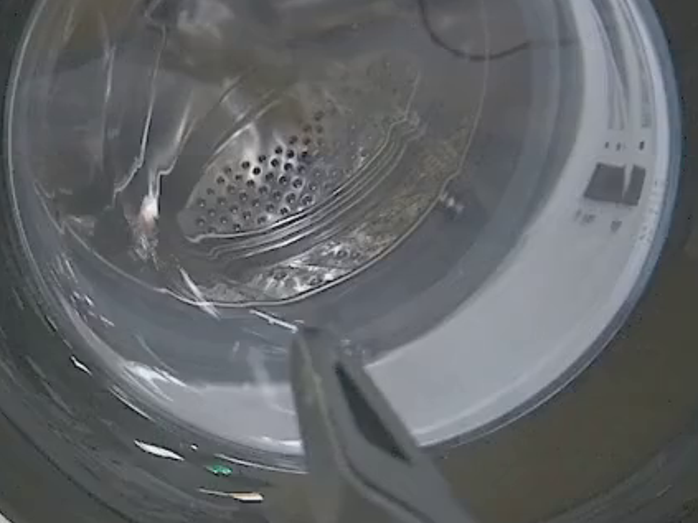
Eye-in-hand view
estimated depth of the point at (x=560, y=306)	518 mm
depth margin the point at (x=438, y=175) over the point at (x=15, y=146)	105 mm
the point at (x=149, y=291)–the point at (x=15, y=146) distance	129 mm
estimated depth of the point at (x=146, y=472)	458 mm
